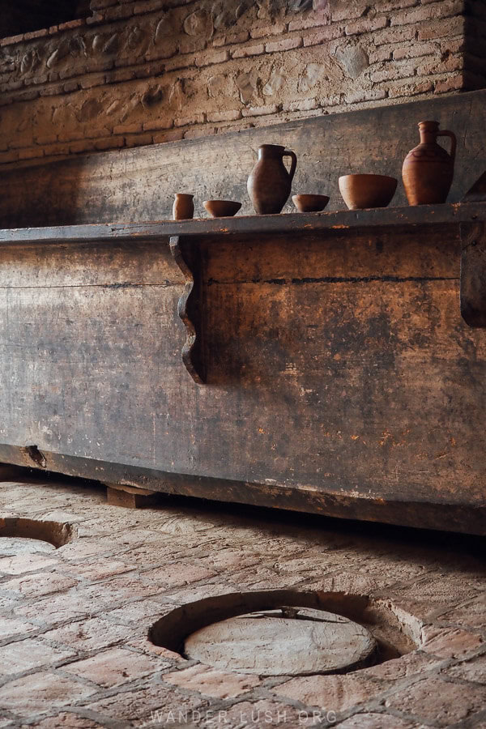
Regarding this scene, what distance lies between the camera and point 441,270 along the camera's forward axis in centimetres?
322

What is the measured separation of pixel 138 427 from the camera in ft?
13.9

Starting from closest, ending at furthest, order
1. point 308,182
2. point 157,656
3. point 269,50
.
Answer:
point 157,656 < point 308,182 < point 269,50

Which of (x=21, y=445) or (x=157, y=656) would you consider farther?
(x=21, y=445)

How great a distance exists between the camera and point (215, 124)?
5.36 metres

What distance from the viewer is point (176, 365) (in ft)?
13.4

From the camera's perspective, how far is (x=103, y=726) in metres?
2.02

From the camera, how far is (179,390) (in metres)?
4.07

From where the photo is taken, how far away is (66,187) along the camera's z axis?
5.43 meters

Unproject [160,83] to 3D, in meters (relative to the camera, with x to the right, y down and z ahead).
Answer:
(-0.58, -1.98, 5.63)

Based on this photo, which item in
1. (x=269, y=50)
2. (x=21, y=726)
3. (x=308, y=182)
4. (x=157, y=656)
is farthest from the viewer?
(x=269, y=50)

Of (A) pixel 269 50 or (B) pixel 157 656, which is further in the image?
(A) pixel 269 50

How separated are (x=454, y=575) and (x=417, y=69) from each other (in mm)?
2895

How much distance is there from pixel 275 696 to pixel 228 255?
2223 millimetres

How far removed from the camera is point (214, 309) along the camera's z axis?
392 centimetres

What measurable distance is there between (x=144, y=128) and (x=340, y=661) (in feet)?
13.9

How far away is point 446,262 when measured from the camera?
3205mm

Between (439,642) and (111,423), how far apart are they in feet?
7.66

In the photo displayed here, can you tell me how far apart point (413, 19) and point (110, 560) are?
3413 mm

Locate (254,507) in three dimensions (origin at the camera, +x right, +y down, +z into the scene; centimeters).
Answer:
(7, 79, 442)

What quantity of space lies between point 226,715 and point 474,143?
268cm

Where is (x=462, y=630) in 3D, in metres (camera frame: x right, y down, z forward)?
(0.72, 0.88, 2.63)

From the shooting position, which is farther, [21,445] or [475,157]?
[21,445]
